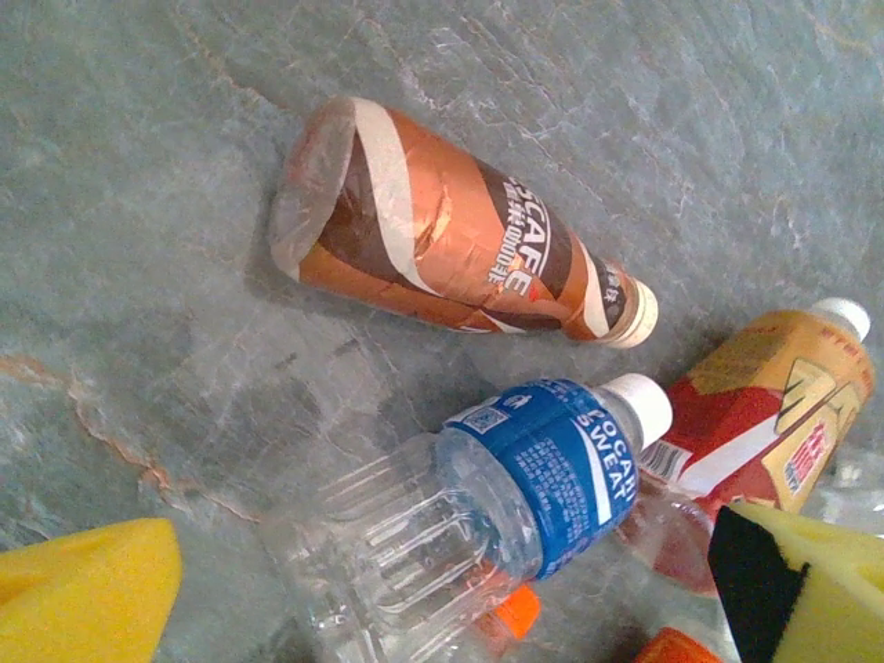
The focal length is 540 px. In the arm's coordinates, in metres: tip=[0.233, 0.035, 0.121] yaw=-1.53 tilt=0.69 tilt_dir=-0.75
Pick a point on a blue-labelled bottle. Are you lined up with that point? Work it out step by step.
Blue-labelled bottle: at (401, 551)
Where the gripper would land if lowered straight down: (282, 436)
Error right in the picture ~ 0.020 m
Error up in the picture ~ -0.027 m
Picture right, in the arm's axes = (cos(yaw), sin(yaw)) = (cos(-1.53), sin(-1.53)) = (0.041, -0.999)
Picture up, in the arm's axes = (-sin(yaw), cos(yaw)) = (0.999, 0.041)
Move = error right * picture right + error up * picture up = 0.020 * (0.041, -0.999) + (-0.027) * (0.999, 0.041) = (-0.026, -0.021) m
New position = tip + move = (0.233, 0.035) + (-0.026, -0.021) = (0.207, 0.014) m
Length of the move = sqrt((-0.026)**2 + (-0.021)**2) = 0.033 m
Lined up (within 0.02 m)? 0.033 >= 0.02, so no
